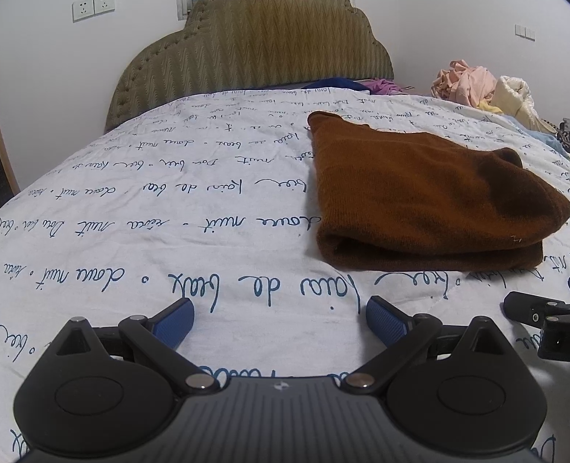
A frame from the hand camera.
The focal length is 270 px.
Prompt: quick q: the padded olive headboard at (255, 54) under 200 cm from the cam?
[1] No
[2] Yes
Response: 2

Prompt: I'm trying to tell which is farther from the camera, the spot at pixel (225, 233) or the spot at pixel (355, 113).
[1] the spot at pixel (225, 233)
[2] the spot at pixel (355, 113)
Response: 2

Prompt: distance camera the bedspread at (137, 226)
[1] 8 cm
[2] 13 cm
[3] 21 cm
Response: 3

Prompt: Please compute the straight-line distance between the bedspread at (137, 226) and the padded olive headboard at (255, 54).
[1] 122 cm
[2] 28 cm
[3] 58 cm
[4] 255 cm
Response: 1

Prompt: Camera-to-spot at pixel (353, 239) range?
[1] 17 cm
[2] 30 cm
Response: 1

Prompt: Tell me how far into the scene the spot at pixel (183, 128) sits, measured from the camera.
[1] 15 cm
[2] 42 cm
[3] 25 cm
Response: 2

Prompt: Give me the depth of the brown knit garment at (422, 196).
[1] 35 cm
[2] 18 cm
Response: 2

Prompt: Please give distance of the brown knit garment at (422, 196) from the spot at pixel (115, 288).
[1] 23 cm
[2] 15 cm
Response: 1

